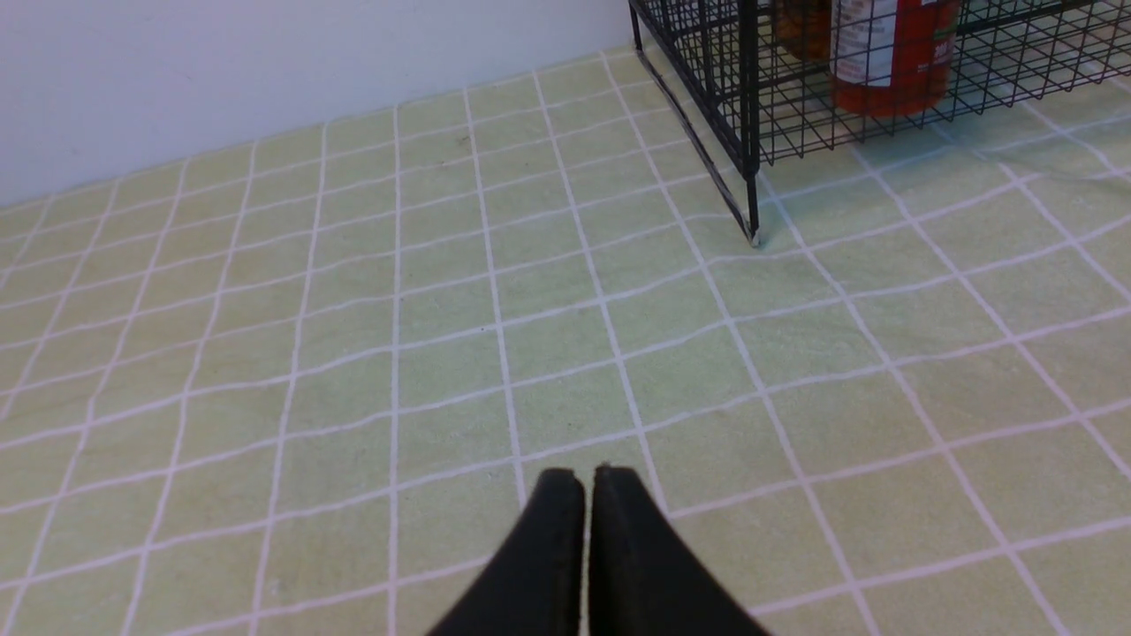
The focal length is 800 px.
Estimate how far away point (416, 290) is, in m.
0.393
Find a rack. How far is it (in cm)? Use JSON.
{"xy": [1038, 47], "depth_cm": 44.5}
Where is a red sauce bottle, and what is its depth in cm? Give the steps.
Location: (893, 34)
Edge pixels: (832, 58), (951, 58)
Size in the image = 951 - 832 = 119 px
Actual size: about 5.1 cm
Distance from the camera = focal length * actual size / size in the image = 800 * 5.1 / 119 = 34.3 cm
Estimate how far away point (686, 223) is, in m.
0.392
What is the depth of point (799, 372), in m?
0.308
